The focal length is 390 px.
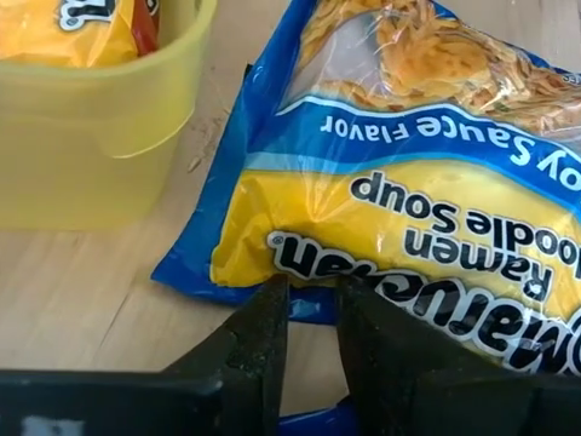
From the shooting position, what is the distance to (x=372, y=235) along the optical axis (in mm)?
91

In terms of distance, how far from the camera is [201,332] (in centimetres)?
9.9

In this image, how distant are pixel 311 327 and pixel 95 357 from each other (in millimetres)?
56

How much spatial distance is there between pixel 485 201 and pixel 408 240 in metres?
0.022

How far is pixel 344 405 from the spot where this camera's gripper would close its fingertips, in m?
0.030

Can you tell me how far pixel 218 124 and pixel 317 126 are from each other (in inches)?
1.59

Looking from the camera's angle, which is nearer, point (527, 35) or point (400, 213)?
point (400, 213)

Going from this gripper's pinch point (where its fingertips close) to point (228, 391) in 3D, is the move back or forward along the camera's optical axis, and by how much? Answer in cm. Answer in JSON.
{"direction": "back", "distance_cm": 7.3}

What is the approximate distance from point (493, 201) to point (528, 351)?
3.7cm

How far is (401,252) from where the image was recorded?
91mm

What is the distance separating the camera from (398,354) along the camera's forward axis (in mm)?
65

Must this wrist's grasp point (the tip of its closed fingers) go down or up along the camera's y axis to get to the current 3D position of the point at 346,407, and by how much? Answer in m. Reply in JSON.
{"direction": "down", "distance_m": 0.027}

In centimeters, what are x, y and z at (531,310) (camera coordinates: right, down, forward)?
(5.7, 2.2, 9.5)

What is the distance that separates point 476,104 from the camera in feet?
0.346

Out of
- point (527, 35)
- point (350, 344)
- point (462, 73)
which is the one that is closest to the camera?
point (350, 344)

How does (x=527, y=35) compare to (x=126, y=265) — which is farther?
(x=527, y=35)

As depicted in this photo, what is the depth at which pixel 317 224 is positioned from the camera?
9.1cm

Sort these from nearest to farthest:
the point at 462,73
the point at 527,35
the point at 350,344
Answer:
the point at 350,344
the point at 462,73
the point at 527,35

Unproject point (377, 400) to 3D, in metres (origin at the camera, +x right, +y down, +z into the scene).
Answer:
(0.016, 0.034, 0.074)

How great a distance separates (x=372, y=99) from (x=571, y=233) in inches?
2.37

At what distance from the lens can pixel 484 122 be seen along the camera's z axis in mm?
103

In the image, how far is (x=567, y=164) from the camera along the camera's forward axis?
0.105 meters

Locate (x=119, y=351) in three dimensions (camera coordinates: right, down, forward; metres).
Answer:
(-0.042, 0.033, 0.093)

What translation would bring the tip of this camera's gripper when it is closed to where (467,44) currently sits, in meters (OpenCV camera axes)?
(0.046, -0.070, 0.004)

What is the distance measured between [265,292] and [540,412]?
0.204ft

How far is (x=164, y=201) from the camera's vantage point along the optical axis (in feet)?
0.359
